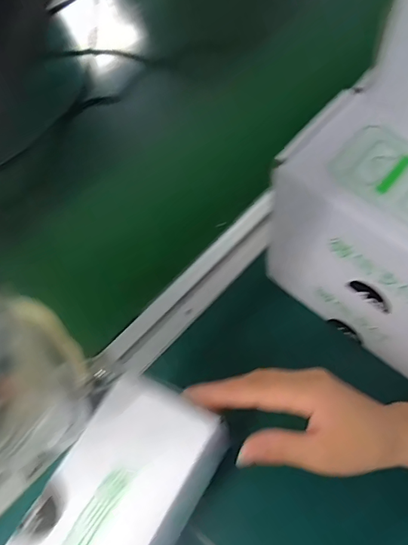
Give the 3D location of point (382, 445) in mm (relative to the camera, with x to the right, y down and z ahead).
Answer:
(122, 118, 286)

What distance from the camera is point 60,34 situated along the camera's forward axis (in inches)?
23.13

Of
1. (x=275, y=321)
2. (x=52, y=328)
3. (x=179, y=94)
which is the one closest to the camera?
(x=52, y=328)

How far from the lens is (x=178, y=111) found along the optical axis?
0.606 meters

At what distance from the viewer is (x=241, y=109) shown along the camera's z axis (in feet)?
1.878

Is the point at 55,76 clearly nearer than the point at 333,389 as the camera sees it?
No

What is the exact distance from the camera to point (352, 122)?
31.9 cm

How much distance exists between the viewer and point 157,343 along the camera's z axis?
0.407 meters

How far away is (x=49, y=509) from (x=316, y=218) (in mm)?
253

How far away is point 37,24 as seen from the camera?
583 millimetres

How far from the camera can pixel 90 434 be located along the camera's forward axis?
0.937 ft

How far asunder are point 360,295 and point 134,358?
20.1 cm

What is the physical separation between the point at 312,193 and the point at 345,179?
2.2 centimetres

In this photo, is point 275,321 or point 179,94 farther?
point 179,94

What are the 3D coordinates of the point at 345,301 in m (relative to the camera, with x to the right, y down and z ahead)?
(0.116, 0.025, 0.358)

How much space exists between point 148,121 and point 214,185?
114mm

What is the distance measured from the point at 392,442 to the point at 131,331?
0.782 feet

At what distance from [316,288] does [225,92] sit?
306 millimetres

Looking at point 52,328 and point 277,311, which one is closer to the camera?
point 52,328

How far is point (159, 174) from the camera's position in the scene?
0.632m

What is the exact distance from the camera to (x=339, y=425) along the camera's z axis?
28.7 cm

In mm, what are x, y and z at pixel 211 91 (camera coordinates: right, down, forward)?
(13, -212, 581)

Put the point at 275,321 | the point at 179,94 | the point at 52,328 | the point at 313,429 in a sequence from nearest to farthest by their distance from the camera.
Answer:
the point at 52,328, the point at 313,429, the point at 275,321, the point at 179,94
